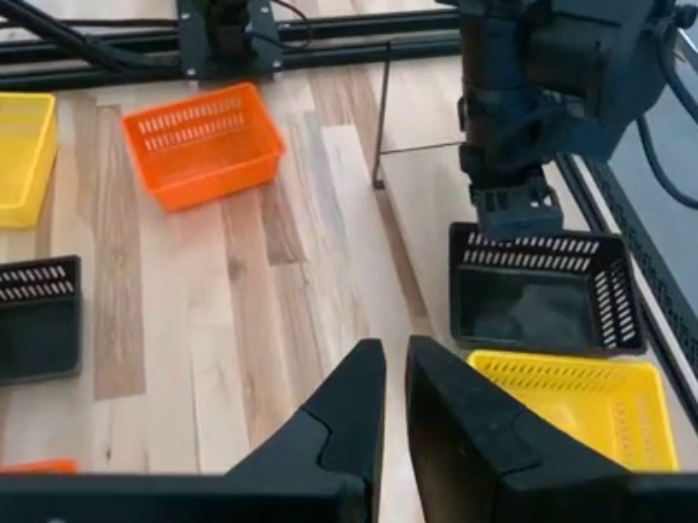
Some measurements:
Input: distance from camera to the point at (134,352)?
A: 115 mm
B: 248 mm
C: 534 mm
D: 54 mm
Output: C
Input: distance from camera to the point at (643,329)?
A: 302 mm
B: 479 mm
Output: B
Input: distance from camera to the point at (257,258)?
A: 1012 mm
B: 597 mm
Output: B
Input: distance from camera to the point at (116,355)?
A: 909 mm
B: 310 mm
C: 531 mm
D: 1558 mm
Output: C
Input: distance from camera to the point at (650,326)?
A: 582 mm
B: 343 mm
Output: A
Input: distance from camera to the point at (151,378)?
A: 819 mm
B: 523 mm
Output: B
Input: The point at (151,378) to the point at (134,352), how far?
A: 16 mm
B: 33 mm
Output: B
